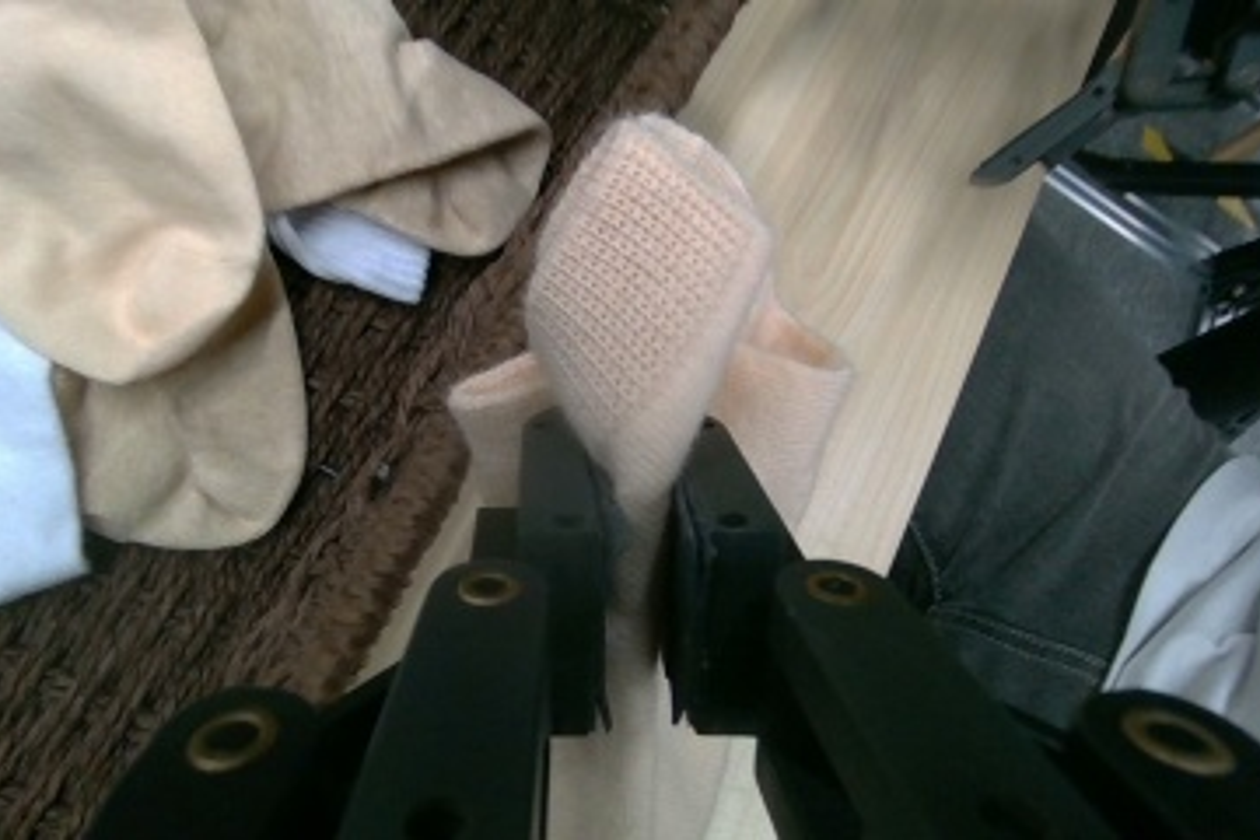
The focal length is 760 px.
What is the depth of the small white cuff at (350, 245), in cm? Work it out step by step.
True span ≈ 1.9 cm
Endpoints: (339, 281), (360, 217)
Span in pixels = √((360 - 339)² + (281 - 217)²) = 67 px
Distance from the camera = focal length · true span / span in pixels = 760 · 1.9 / 67 = 21.6 cm
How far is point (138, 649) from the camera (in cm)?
19.2
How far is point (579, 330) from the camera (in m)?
0.093
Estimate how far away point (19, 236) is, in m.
0.185
